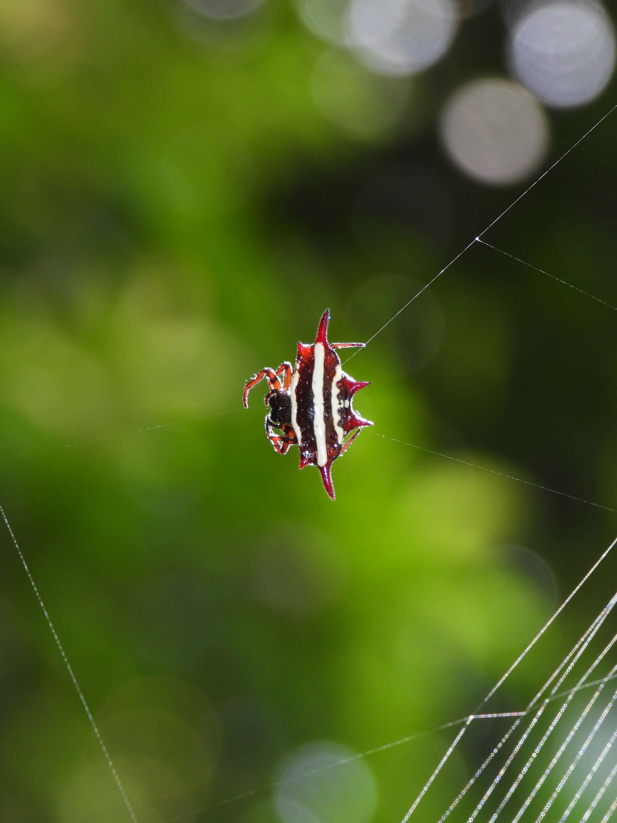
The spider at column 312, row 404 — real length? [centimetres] 1.3 centimeters
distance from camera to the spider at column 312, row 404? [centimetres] 7.4 centimeters
